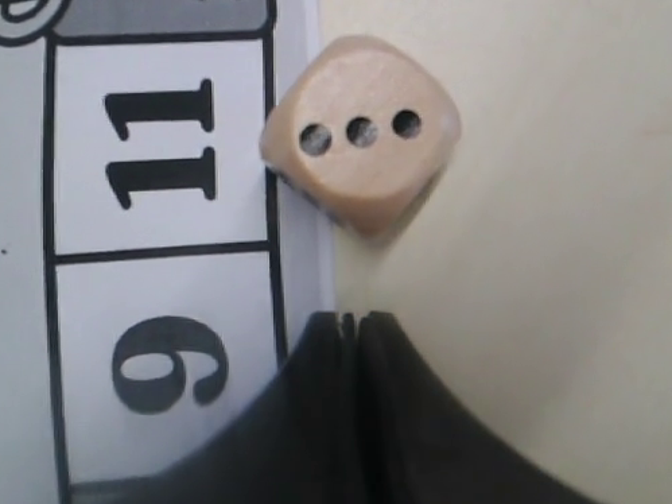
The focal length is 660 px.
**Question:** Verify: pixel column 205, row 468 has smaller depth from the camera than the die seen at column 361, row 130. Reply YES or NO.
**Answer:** YES.

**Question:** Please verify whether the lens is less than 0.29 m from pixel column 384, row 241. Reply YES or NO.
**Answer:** YES.

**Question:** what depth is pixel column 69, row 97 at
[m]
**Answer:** The camera is 0.139 m from pixel column 69, row 97.

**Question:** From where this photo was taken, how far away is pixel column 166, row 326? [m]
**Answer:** I'd say 0.137 m.

